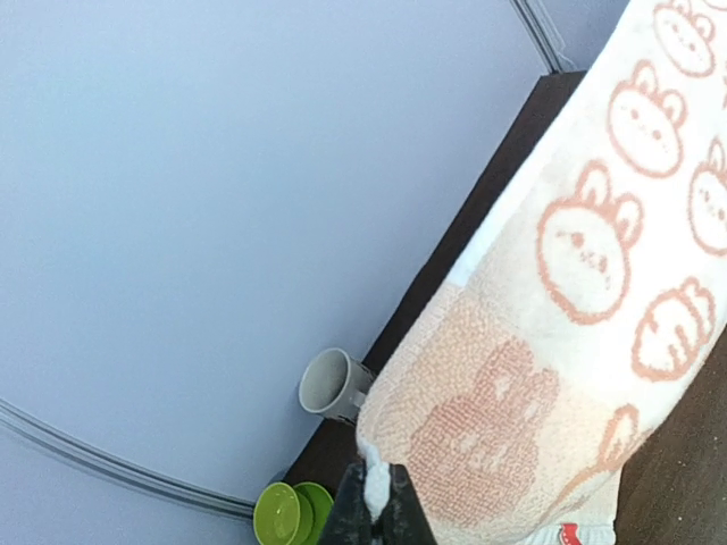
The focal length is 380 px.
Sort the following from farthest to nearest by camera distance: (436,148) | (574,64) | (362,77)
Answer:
(574,64), (436,148), (362,77)

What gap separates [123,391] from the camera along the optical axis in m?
0.448

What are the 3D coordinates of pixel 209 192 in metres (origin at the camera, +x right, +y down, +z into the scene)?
(-0.218, -0.122, 0.468)

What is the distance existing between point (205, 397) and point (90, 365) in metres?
0.180

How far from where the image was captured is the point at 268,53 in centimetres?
46.1

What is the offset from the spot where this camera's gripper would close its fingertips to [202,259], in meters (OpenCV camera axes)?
(-0.232, -0.086, 0.389)

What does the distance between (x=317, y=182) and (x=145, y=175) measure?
0.247 metres

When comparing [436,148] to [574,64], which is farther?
[574,64]

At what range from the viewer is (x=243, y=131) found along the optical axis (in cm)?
47.3

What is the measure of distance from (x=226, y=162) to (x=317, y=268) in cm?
21.0

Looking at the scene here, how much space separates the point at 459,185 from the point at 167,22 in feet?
1.881

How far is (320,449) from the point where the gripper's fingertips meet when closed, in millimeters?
567

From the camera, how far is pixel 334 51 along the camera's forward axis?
51.2 centimetres

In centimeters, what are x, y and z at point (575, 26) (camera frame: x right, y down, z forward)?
(46.9, -59.8, 66.4)

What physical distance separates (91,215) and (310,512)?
1.715 feet

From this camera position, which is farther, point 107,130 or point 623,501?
point 107,130

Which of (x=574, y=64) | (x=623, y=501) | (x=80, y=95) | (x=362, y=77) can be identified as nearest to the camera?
(x=623, y=501)

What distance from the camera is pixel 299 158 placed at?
527mm

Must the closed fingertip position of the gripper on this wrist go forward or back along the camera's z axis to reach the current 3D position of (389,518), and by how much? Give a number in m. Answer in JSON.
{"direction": "back", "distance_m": 0.025}

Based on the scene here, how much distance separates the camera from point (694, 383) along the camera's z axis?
298 mm

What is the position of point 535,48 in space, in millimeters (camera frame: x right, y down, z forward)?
(400, -581, 762)

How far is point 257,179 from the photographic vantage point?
1.642 ft

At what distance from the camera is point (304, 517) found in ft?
1.614

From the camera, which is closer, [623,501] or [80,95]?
[623,501]

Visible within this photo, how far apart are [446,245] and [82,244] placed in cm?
58.4

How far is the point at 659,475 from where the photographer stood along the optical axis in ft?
0.909

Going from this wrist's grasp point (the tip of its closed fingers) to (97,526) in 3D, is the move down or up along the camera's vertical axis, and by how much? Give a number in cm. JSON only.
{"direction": "down", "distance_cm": 24.6}
